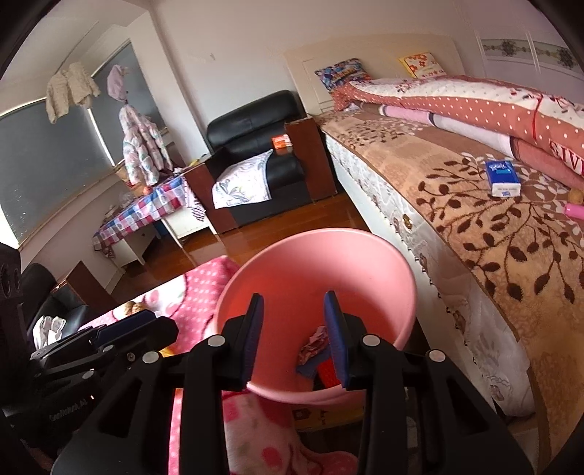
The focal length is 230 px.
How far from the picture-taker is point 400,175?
428 mm

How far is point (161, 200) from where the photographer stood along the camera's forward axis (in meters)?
1.43

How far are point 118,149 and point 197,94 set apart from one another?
1.17 metres

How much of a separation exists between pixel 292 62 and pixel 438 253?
1.81 m

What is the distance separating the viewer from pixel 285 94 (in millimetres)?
1566

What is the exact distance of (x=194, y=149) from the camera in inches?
71.41

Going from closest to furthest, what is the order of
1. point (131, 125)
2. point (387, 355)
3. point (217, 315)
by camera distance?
point (387, 355), point (217, 315), point (131, 125)

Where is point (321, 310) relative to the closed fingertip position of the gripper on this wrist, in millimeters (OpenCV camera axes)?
(49, 88, 258)

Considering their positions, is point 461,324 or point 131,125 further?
point 131,125

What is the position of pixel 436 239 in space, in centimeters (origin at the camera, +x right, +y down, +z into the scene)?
(25.0, -0.2, 33.6)

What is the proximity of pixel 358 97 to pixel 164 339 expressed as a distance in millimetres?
1379

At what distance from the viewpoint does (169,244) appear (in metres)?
1.93

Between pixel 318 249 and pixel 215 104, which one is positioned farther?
pixel 215 104

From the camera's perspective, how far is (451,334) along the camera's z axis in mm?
338

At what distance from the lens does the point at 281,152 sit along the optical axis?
4.769ft

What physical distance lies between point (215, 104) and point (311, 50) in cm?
95.6

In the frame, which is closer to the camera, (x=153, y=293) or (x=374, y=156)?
(x=153, y=293)

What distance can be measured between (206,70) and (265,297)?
2.09 meters

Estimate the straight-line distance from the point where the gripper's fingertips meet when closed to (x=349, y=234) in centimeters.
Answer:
17.8

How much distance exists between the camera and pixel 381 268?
266 mm

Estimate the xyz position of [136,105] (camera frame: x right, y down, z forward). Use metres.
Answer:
(-1.525, -1.319, 1.493)

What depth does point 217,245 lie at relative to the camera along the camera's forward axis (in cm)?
154.9

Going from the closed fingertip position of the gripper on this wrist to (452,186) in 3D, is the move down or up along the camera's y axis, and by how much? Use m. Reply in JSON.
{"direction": "up", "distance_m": 0.129}

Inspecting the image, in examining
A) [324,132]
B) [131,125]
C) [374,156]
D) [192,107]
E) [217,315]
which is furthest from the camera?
[192,107]

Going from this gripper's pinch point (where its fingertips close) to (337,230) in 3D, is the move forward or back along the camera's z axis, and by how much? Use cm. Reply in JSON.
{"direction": "forward", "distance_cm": 16.6}

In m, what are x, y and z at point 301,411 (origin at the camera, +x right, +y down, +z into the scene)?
(0.014, 0.301, 0.313)

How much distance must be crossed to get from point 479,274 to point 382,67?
6.358 ft
